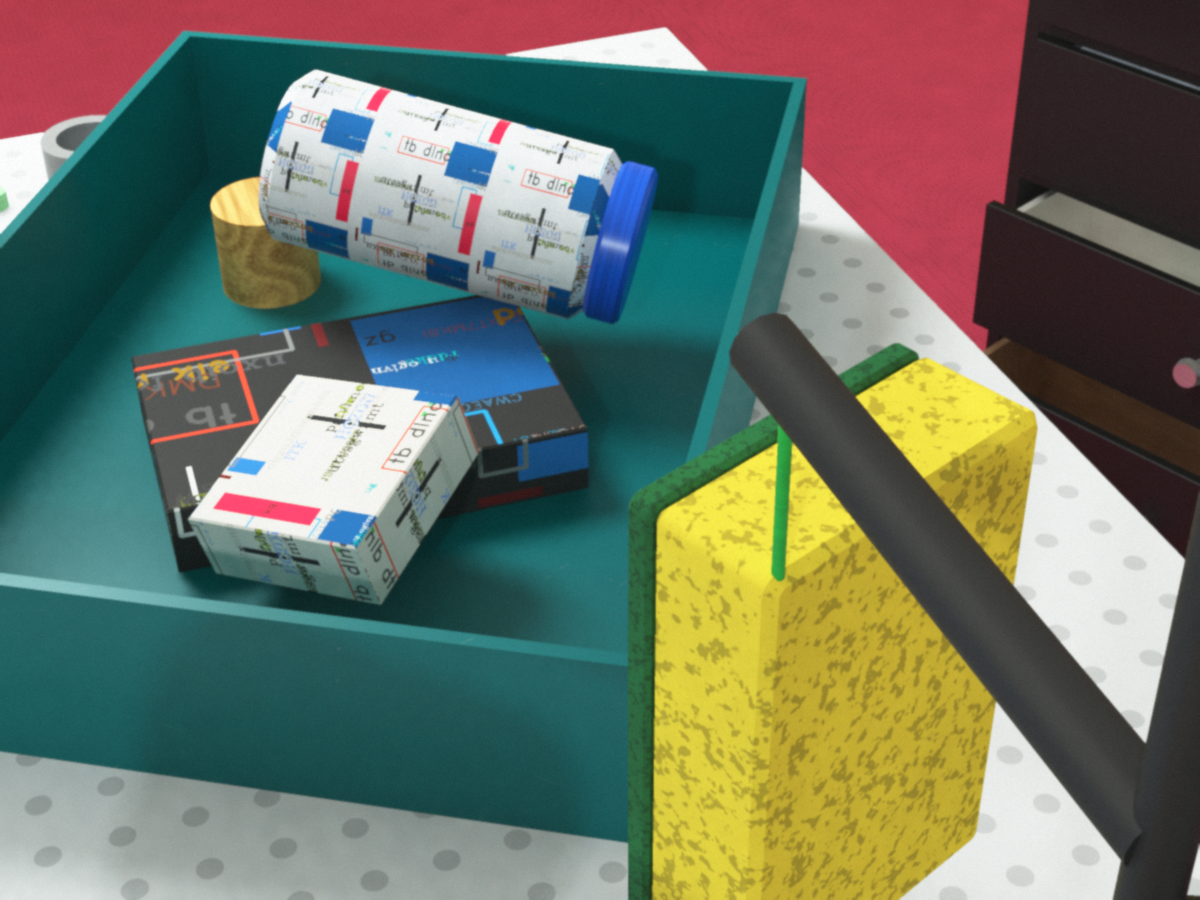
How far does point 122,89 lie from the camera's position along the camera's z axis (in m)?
2.81

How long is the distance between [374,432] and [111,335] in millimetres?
217

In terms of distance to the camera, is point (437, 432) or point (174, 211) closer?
point (437, 432)

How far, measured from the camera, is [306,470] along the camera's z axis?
0.67 metres

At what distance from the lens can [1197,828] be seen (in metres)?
0.23

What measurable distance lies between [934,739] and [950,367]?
46.2cm

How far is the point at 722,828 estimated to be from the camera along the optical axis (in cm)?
35.1

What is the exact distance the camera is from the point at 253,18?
3.01 metres

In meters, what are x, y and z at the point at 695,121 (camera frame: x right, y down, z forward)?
(0.044, -0.152, 0.897)

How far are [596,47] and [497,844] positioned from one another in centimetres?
59.2

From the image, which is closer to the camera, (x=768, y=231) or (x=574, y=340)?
(x=768, y=231)

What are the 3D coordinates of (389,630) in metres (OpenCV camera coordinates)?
(-0.063, 0.054, 0.579)

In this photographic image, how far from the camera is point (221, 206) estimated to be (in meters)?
0.85

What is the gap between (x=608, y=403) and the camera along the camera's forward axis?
799 millimetres

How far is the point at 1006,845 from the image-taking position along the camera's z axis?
60.6 centimetres

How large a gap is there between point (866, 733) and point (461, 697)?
0.817 ft

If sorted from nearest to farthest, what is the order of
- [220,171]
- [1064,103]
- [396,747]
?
[396,747] < [220,171] < [1064,103]
